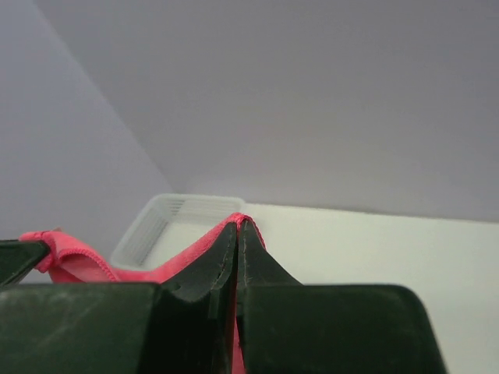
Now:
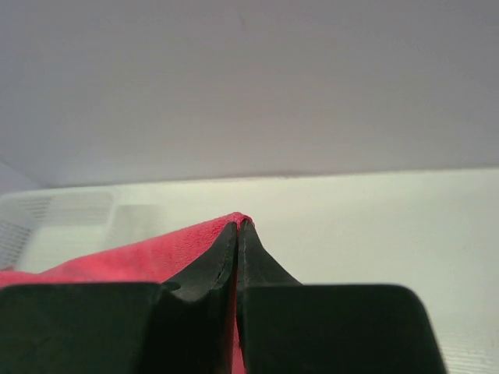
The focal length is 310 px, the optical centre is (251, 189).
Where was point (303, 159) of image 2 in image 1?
[382, 200]
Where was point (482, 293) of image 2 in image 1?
out of view
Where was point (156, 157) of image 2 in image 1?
[273, 183]
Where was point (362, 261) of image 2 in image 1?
[421, 279]
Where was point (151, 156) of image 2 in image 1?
[270, 182]
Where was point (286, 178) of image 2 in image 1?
[365, 214]
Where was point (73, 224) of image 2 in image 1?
[197, 223]
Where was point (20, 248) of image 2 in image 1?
[156, 234]
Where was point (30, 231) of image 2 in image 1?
[164, 223]
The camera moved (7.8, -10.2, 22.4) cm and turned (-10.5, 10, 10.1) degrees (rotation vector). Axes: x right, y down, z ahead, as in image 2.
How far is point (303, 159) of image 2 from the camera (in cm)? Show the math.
Match in image 1: (382, 200)
Lens distortion: small
Corrected for the turn = (382, 200) rotated by (10.5, -10, -10.1) degrees = (319, 126)
Shift in y = 126 − 159 = -33 px
Pixels from centre = 126 − 189 = -63 px
Depth = (focal length × move down − pixels from centre × move ahead) ÷ shift = (310 × (-10.2) − (-63) × 22.4) ÷ (-33) = (-3162 − (-1411.2)) ÷ (-33) = -1750.8 ÷ (-33) = 53.1 cm
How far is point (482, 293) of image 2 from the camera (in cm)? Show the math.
Match in image 1: out of view, so can't triangulate
Depth ≈ 41.3 cm
